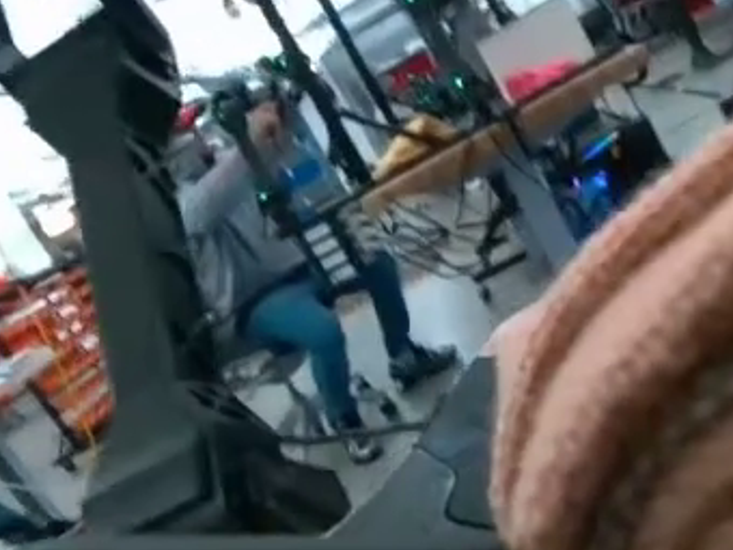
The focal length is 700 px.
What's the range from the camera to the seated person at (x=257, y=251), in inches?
98 inches, roughly.
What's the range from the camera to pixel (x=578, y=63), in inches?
80 inches, roughly.
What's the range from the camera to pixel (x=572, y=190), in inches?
89 inches, roughly.
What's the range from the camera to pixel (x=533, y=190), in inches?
76 inches, roughly.
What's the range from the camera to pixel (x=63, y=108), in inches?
15 inches, roughly.
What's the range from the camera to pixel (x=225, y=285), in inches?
99 inches, roughly.
